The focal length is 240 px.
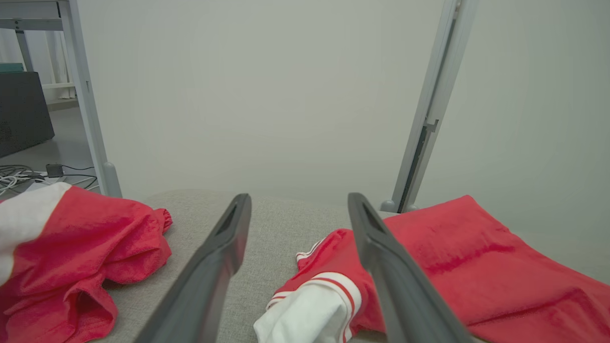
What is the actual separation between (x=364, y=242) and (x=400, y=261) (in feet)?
0.05

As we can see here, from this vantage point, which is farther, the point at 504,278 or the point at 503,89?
the point at 503,89

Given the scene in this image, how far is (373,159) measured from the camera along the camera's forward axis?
2.408 feet

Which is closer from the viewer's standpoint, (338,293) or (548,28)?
(338,293)

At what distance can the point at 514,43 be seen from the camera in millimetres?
580

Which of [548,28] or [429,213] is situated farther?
[548,28]

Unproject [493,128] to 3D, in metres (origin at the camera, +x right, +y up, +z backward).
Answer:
(0.515, 0.118, -0.652)

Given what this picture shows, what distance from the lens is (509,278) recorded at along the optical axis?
26.2 centimetres

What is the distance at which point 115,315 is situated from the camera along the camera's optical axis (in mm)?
196

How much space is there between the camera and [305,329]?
0.16 metres

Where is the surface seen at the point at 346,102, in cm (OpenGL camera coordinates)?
(11.9, 19.3, -68.7)

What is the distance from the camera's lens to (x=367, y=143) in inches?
28.30

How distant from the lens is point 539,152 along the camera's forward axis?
2.140 feet

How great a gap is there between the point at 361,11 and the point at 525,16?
1.278 ft

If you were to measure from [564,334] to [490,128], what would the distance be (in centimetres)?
58.2

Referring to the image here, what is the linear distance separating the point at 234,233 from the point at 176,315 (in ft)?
0.10

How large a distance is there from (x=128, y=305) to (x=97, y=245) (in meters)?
0.06

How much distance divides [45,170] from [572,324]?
177.6cm

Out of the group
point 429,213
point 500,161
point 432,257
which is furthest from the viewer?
point 500,161

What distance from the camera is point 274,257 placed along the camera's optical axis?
29.5 cm

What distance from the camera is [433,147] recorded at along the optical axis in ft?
2.28

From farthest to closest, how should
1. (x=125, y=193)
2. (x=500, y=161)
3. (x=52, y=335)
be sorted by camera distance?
1. (x=125, y=193)
2. (x=500, y=161)
3. (x=52, y=335)

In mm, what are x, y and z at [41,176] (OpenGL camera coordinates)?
(-1211, -20, -1075)
